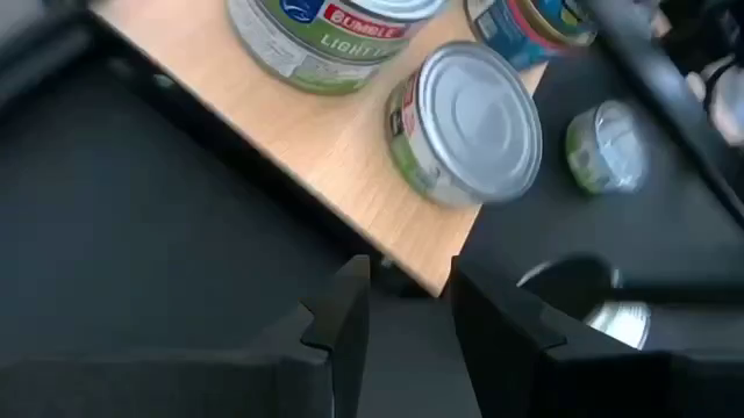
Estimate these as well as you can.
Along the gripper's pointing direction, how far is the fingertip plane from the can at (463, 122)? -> The remaining forward travel before the fingers are even with the can at (463, 122) is 97 mm.
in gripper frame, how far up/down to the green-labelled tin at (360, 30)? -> The up/down offset of the green-labelled tin at (360, 30) from the tool axis, in the tool frame, is 72 mm up.
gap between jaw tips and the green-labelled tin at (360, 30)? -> The green-labelled tin at (360, 30) sits 94 mm from the gripper's fingertips.
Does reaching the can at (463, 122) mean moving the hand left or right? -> Horizontally, the can at (463, 122) is offset from the gripper to the right.
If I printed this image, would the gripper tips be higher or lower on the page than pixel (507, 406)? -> In the image, the gripper tips appear higher than pixel (507, 406).
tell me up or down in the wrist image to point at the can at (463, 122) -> In the camera picture, the jaws need to travel toward the can at (463, 122) by going up.
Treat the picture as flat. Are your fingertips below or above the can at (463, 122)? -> The fingertips appear below the can at (463, 122) in the picture.
